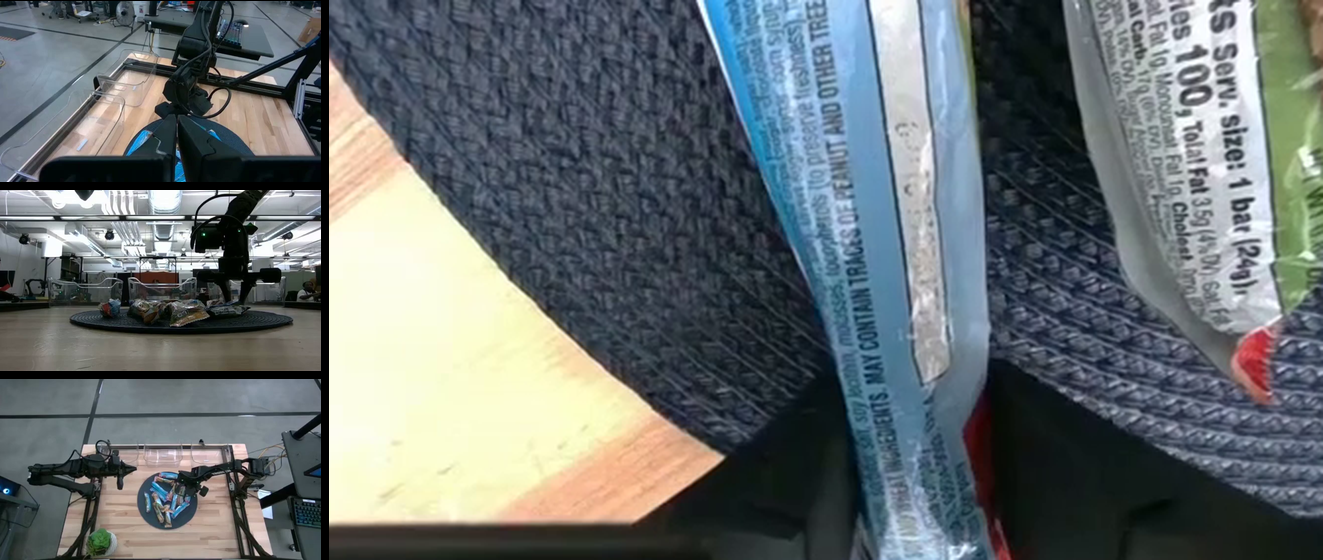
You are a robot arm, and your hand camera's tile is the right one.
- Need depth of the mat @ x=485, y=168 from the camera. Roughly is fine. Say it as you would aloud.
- nine centimetres
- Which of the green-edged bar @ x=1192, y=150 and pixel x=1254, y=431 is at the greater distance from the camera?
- pixel x=1254, y=431
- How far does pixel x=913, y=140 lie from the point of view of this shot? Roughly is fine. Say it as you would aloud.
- seven centimetres
